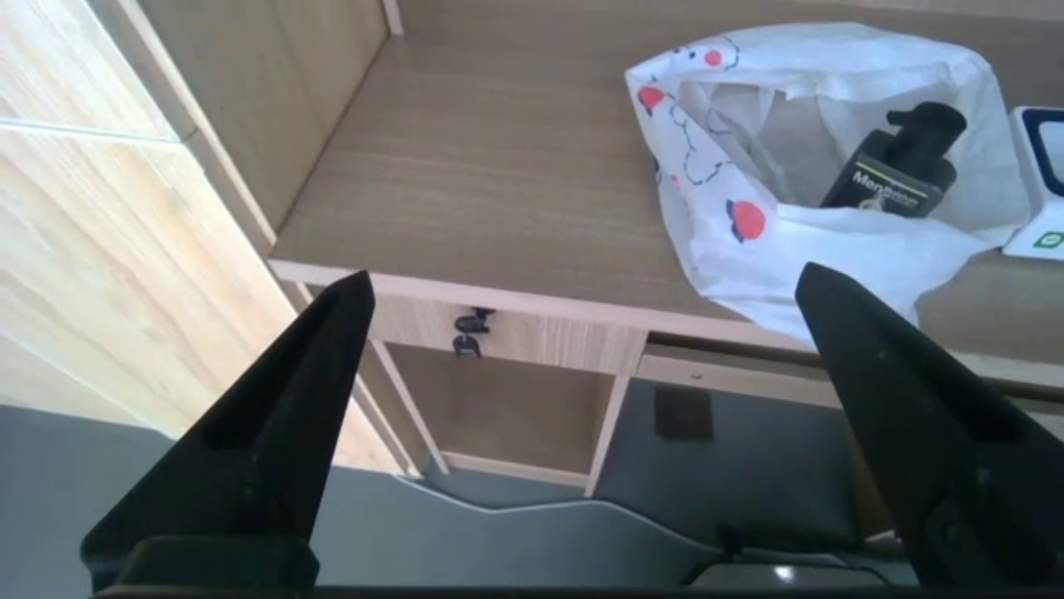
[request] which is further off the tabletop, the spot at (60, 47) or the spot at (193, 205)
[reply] the spot at (60, 47)
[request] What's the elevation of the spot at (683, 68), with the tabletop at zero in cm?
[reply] approximately 7.8 cm
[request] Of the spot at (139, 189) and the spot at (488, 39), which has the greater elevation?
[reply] the spot at (139, 189)
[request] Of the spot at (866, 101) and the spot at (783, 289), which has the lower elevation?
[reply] the spot at (866, 101)
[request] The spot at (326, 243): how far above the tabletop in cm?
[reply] approximately 0.0 cm
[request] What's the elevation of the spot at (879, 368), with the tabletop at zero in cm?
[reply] approximately 26.5 cm
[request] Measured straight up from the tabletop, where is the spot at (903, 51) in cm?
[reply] approximately 9.1 cm
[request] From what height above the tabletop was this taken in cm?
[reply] approximately 35.3 cm
